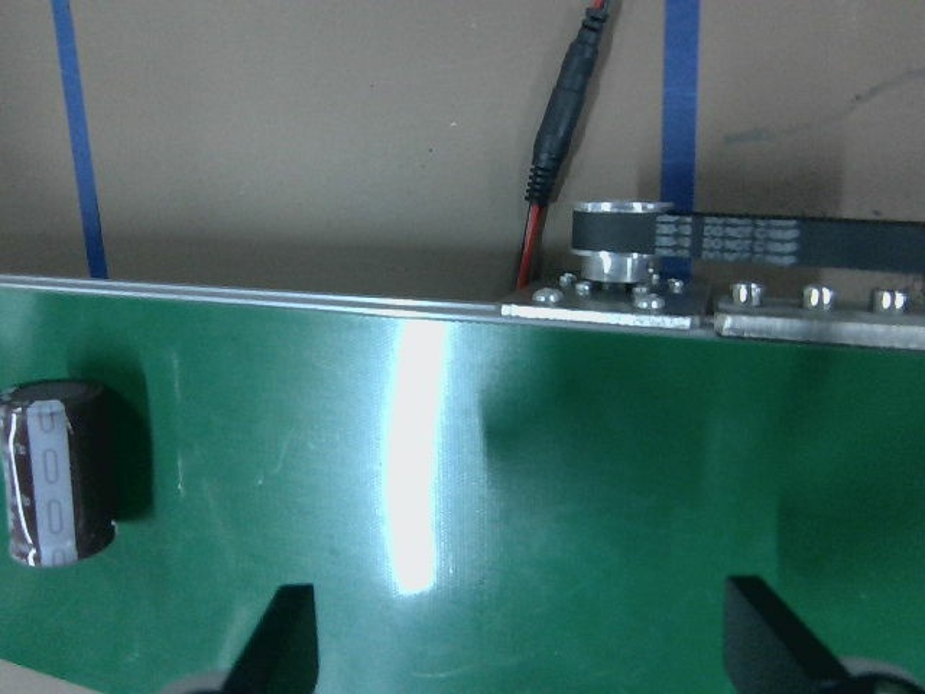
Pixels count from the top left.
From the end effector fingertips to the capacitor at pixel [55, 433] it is 14.4cm.
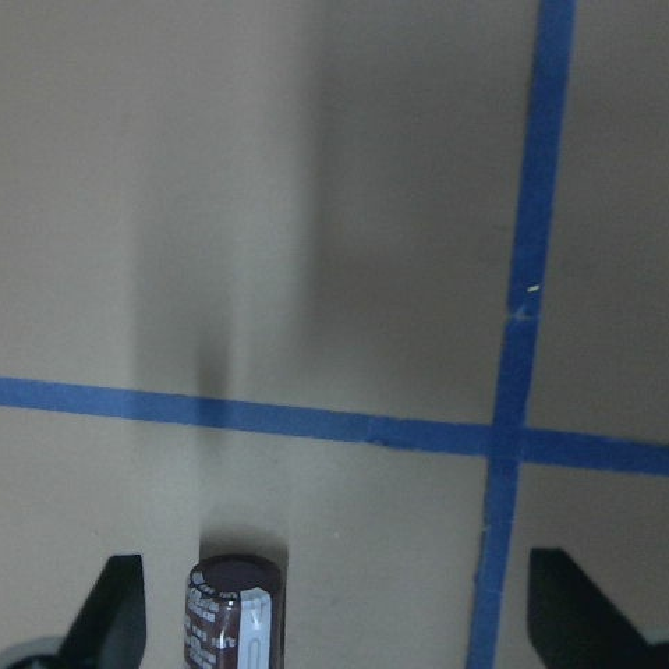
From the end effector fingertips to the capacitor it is 4.1cm.
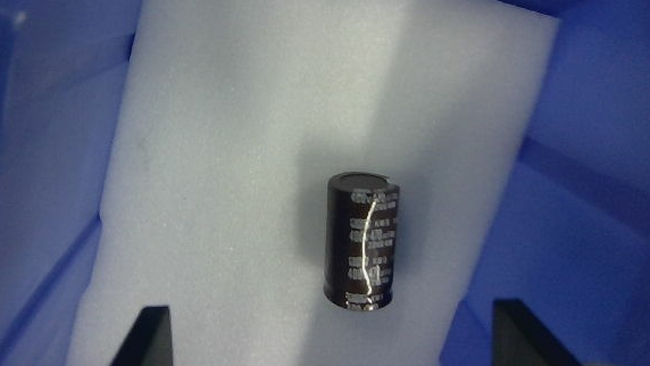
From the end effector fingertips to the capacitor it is 7.7cm.
